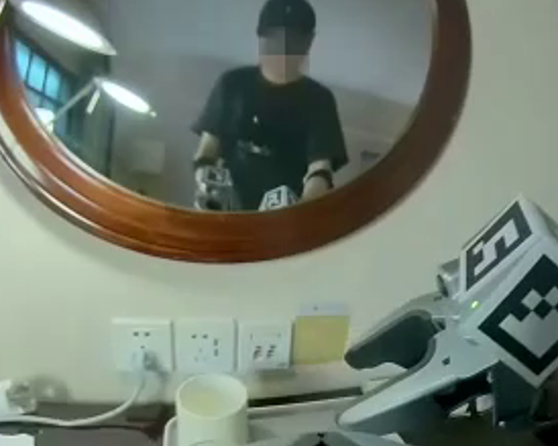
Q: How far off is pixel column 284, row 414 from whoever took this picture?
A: The depth of pixel column 284, row 414 is 41.2 cm.
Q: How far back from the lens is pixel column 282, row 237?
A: From the lens, pixel column 282, row 237 is about 44.4 cm away.
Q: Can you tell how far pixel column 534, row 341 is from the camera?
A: Seen from the camera, pixel column 534, row 341 lies at a depth of 11.9 cm.
